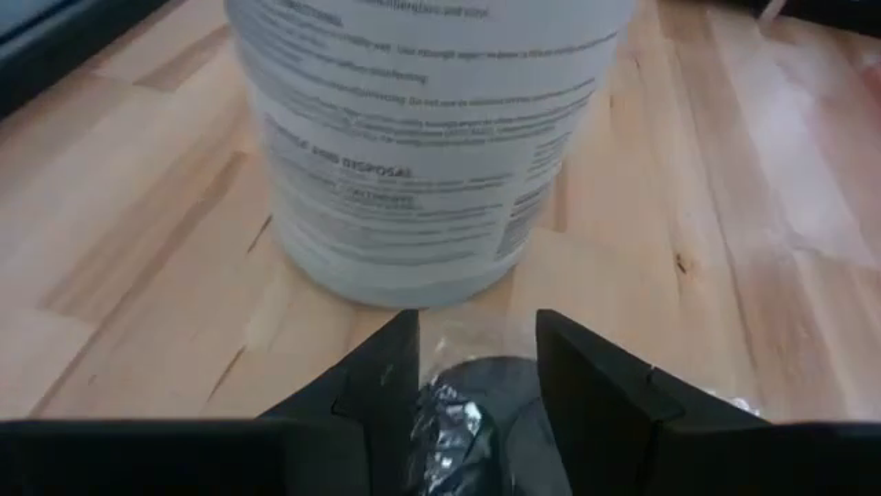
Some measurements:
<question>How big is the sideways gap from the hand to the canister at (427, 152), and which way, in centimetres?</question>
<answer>1.4 to the left</answer>
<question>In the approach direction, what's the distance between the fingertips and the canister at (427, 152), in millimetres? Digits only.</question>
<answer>9</answer>
